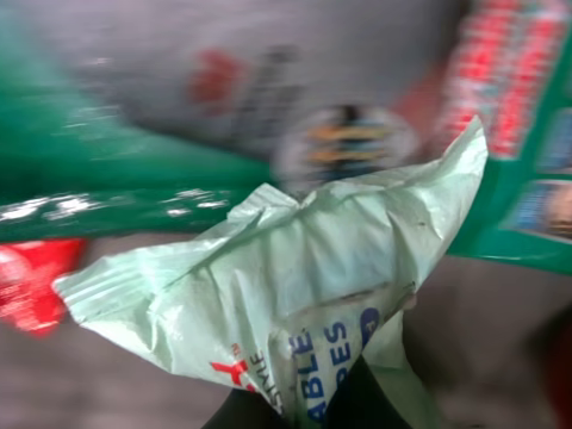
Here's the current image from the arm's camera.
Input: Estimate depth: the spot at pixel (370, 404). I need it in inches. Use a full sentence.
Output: From where the picture was taken, the spot at pixel (370, 404) is about 2.3 inches away.
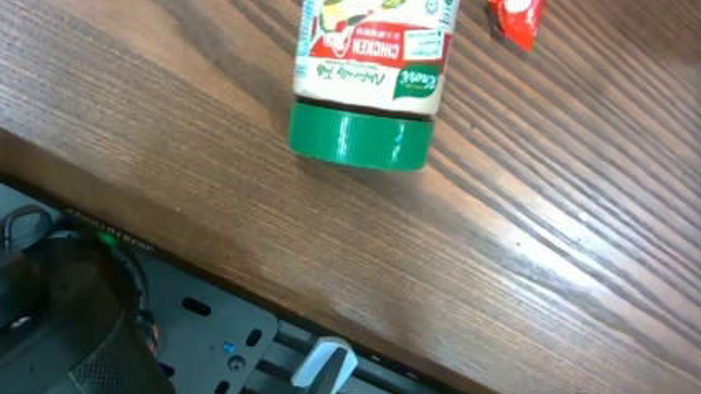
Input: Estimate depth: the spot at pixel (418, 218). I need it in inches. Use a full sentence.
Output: From where the picture was taken, the spot at pixel (418, 218) is about 12.3 inches away.
